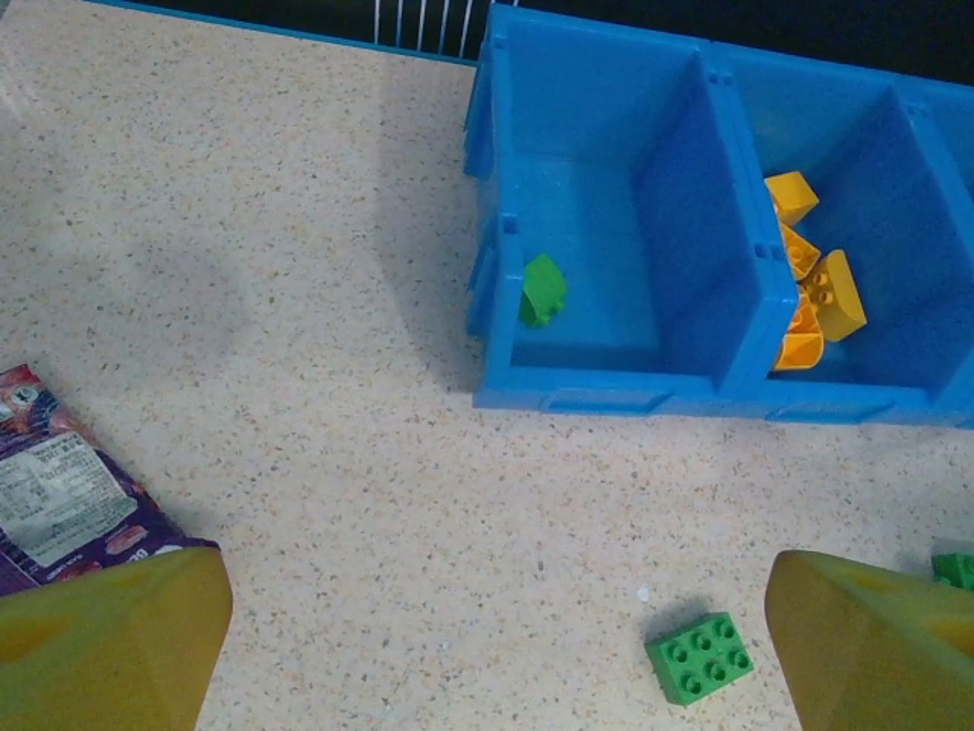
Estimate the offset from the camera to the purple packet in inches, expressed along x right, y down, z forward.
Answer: (-7.9, 3.0, 11.4)
